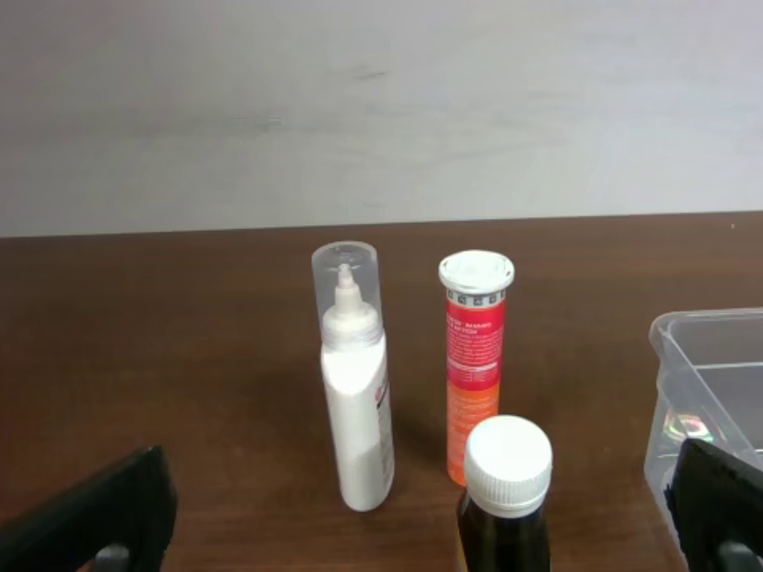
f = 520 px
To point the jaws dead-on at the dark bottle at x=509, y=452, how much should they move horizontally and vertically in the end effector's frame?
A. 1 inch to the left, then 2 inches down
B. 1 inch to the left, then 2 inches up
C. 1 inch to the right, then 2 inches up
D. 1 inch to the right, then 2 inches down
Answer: D
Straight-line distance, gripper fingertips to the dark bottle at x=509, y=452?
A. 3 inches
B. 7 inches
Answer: A
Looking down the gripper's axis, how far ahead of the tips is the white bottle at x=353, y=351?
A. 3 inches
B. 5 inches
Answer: B
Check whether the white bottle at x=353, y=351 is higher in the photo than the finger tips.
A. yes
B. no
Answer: A
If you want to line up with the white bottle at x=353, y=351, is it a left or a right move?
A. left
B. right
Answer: A
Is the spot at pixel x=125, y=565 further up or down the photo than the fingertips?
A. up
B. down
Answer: B
